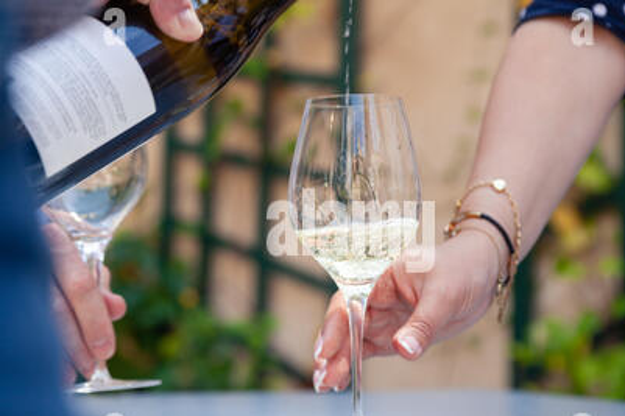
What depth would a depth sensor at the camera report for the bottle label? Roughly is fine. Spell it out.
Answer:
Thirty-one inches.
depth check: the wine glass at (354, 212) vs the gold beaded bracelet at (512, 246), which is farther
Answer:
The gold beaded bracelet.
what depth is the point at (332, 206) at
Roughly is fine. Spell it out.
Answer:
Thirty-three inches.
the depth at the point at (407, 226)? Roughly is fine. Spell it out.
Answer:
Thirty-four inches.
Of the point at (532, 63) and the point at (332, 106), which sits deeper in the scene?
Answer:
The point at (532, 63).
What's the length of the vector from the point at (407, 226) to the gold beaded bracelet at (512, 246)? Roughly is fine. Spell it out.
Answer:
Nine inches.
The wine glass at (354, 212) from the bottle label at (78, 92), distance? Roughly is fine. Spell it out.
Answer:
Seven inches.
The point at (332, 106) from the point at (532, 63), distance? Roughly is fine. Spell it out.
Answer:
Twelve inches.
